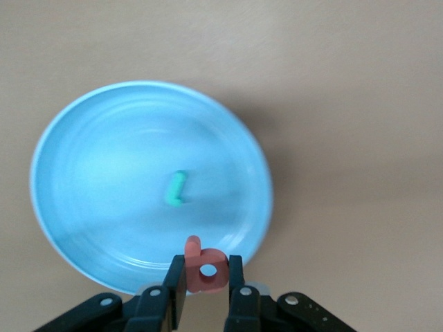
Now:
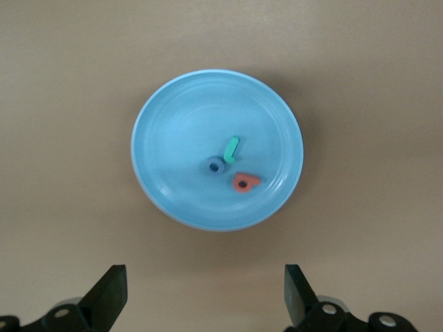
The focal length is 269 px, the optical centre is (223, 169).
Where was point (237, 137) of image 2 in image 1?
[182, 173]
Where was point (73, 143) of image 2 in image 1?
out of view
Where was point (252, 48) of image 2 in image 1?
[197, 55]
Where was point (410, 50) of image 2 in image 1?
[391, 57]
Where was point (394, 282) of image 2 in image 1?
out of view
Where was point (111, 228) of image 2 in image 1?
[19, 302]
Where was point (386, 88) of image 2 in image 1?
[367, 105]
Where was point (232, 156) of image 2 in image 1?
[179, 198]
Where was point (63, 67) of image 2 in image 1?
out of view
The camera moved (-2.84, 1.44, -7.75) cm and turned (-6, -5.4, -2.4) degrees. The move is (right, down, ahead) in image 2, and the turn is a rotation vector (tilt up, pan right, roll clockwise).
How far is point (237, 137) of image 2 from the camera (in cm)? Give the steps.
Same point in image 1: (182, 173)
Lens distortion: small
Without the rotation = (182, 173) rotated by (6, 5.4, 2.4) degrees = (208, 144)
Parallax in x = 208 - 237 = -29 px
Pixels from centre = 208 - 223 = -15 px
Depth = (focal length × move right - pixels from centre × move ahead) / parallax = (269 × (-2.84) - (-15) × (-7.75)) / (-29) = (-763.96 - 116.25) / (-29) = -880.21 / (-29) = 30.4 cm
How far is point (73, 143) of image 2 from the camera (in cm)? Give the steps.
Same point in image 1: out of view, so can't triangulate
Estimated depth ≈ 33.8 cm
